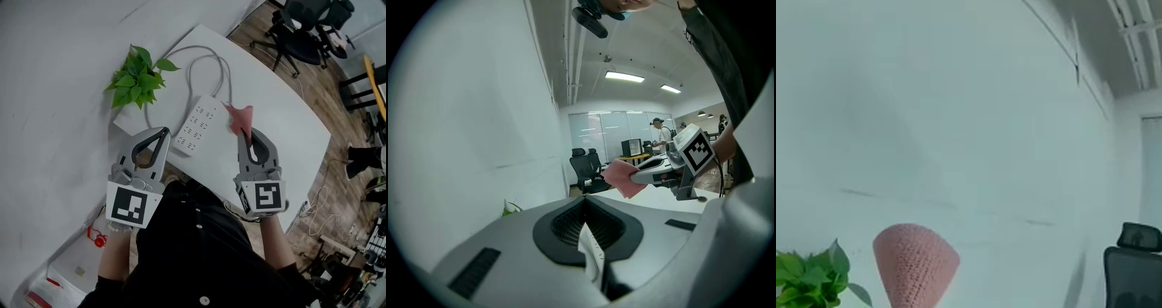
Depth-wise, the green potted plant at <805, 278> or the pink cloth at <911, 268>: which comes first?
The pink cloth.
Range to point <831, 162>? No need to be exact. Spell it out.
Thirty-nine centimetres.
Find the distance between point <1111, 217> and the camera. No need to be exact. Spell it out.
Two hundred sixteen centimetres.
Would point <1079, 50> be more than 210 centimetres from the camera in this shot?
No.
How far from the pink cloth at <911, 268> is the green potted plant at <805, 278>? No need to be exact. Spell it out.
Thirty-two centimetres.
